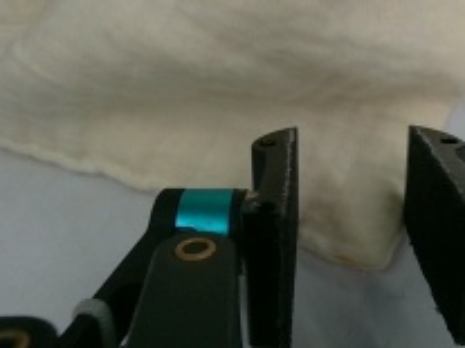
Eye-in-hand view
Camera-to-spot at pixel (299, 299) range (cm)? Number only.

10.2

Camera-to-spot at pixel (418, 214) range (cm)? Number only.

8.3

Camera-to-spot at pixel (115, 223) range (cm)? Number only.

11.8

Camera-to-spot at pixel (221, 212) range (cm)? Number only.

7.8

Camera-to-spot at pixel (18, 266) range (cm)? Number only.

11.8

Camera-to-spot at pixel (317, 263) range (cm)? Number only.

10.4

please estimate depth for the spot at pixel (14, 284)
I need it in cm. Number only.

11.6

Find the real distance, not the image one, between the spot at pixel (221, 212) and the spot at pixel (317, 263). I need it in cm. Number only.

3.5

